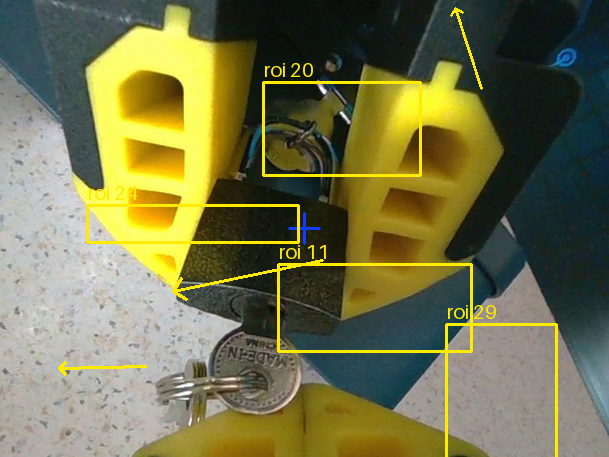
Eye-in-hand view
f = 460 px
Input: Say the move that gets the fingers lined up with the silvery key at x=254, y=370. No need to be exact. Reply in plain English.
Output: In the plane normal to the approach direction, the tool must move to align with the silvery key at x=254, y=370 by 9 millimeters to the left and 19 millimeters up.
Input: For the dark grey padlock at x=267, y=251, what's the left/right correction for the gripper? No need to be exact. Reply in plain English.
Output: Centering the tool tip on the dark grey padlock at x=267, y=251 calls for a sideways translation of 6 millimeters to the left.
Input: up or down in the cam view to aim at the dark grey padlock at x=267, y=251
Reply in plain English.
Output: The gripper, to aim squarely at the dark grey padlock at x=267, y=251, must move in the image up.
